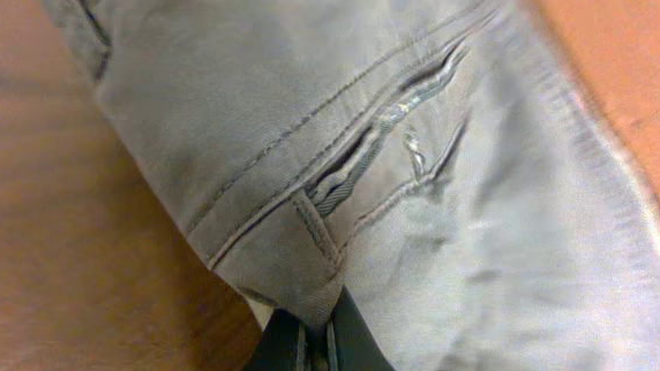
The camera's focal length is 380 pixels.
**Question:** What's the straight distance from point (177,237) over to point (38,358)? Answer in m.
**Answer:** 0.068 m

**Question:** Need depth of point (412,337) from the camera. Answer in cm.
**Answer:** 20.8 cm

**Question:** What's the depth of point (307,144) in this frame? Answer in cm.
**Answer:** 21.5 cm

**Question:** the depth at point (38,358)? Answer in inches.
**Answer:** 5.5 in

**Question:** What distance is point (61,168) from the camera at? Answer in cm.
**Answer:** 16.1 cm

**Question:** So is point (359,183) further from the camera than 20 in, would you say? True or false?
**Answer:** False

